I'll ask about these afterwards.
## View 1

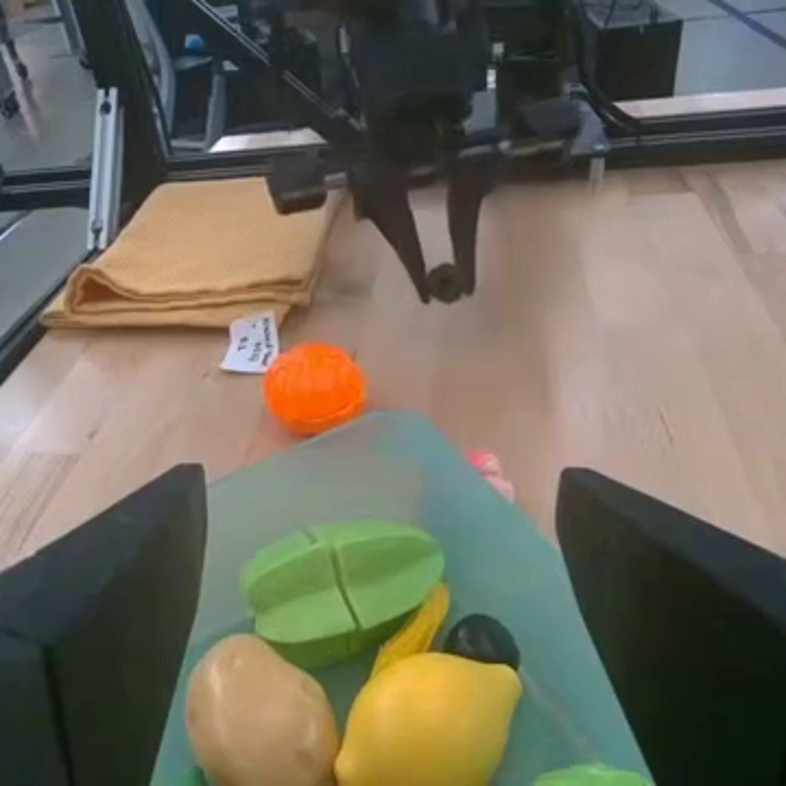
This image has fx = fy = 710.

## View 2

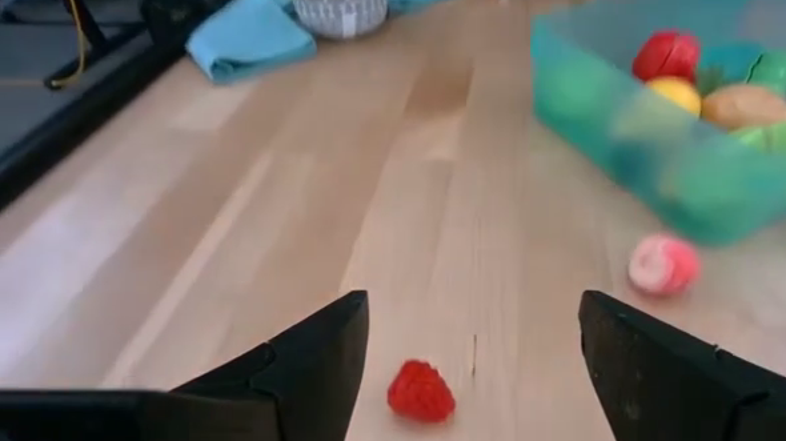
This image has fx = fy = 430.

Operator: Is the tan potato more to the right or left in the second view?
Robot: Right
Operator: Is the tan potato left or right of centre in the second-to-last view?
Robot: Left
